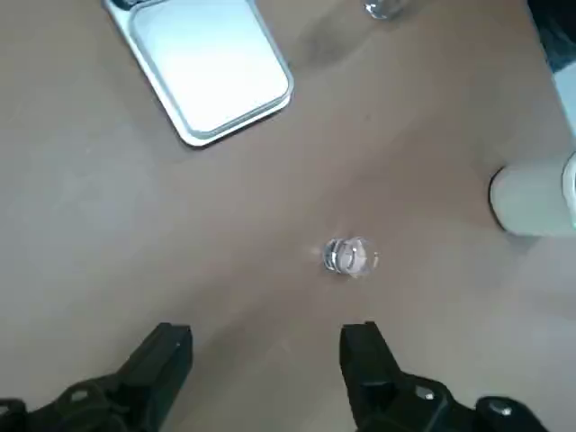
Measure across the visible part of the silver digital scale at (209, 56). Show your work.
Actual span ≈ 14.9 cm
Edges: (148, 77), (261, 18)
Span in the image = √((261 − 148)² + (77 − 18)²) = 127 px
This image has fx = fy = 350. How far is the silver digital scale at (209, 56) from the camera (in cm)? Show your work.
Depth = focal length × actual span ÷ span in the image = 350 × 14.9 ÷ 127 = 41.1 cm
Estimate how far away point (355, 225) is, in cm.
49.5
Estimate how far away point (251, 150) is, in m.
0.433
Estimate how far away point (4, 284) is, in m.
0.325
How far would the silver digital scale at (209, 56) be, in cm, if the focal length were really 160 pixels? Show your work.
Depth = focal length × actual span ÷ span in the image = 160 × 14.9 ÷ 127 = 18.8 cm
